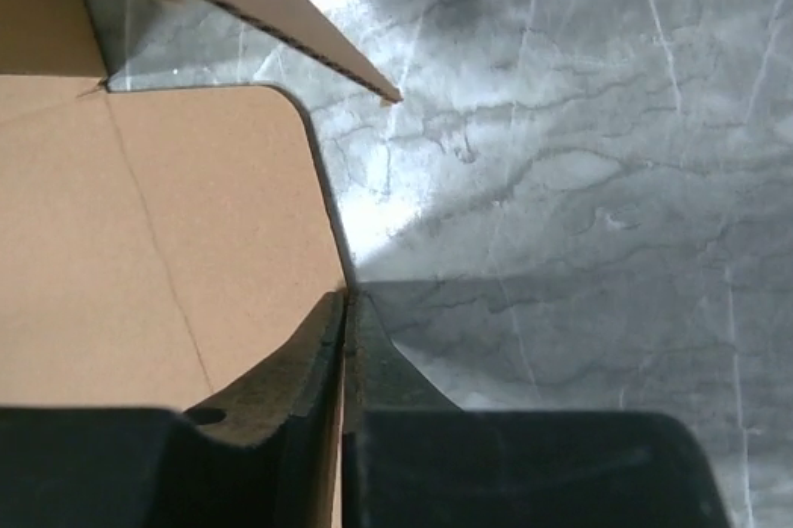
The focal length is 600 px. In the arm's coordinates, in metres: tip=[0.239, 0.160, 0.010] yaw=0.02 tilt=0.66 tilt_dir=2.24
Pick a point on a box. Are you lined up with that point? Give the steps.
Box: pixel (88, 245)
Where the gripper would land if lowered straight down: (350, 304)
Gap right in the picture: about -0.087 m
Gap up in the picture: about 0.003 m
Picture right, in the arm's axes = (cos(yaw), sin(yaw)) = (cos(0.02), sin(0.02)) = (1.000, 0.020)
Picture up, in the arm's axes = (-sin(yaw), cos(yaw)) = (-0.020, 1.000)
Move = gap right * picture right + gap up * picture up = -0.087 * (1.000, 0.020) + 0.003 * (-0.020, 1.000) = (-0.087, 0.001) m
Target = tip + move = (0.239, 0.160) + (-0.087, 0.001) = (0.152, 0.161) m
Distance to move = sqrt((-0.087)^2 + 0.001^2) = 0.087 m
Lined up (within 0.02 m)? 0.087 >= 0.02, so no
